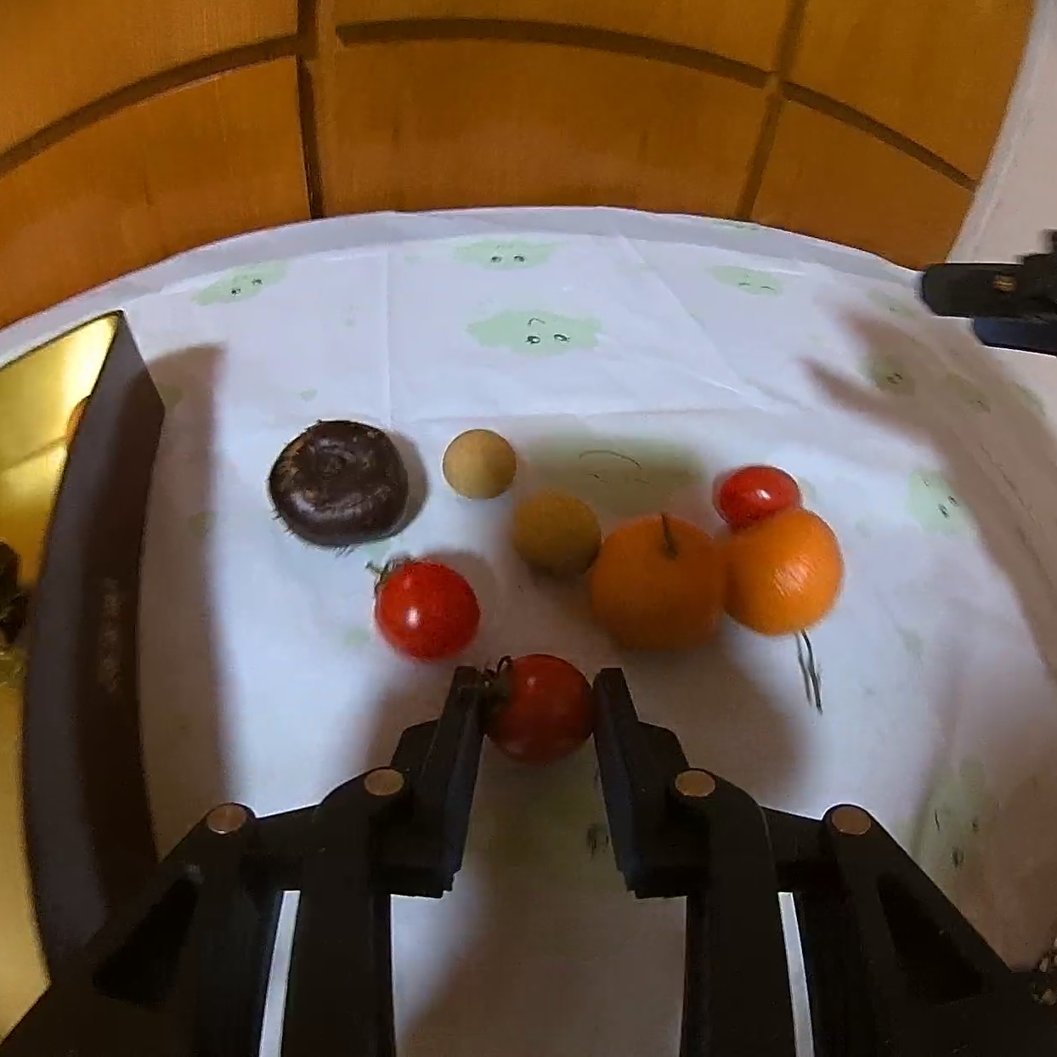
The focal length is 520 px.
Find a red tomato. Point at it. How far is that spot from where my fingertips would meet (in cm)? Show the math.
Where the fingertips would meet: at (534, 680), depth ≈ 13.1 cm
Red tomato: at (426, 609), depth ≈ 13.2 cm
Forward = object depth - fingertip depth = 13.2 - 13.1 = 0.1 cm
Right of the fingertips ≈ -2.8 cm
Down from the fingertips ≈ -1.8 cm
Distance = √(forward² + right² + down²) = √(0.1² + (-2.8)² + (-1.8)²) = 3.3 cm
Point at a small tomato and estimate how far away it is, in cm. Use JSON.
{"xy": [755, 494], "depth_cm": 17.4}
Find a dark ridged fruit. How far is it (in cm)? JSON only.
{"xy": [336, 480], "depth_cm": 15.1}
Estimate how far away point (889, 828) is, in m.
0.121
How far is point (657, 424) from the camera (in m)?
0.217
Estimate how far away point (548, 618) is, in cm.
15.7
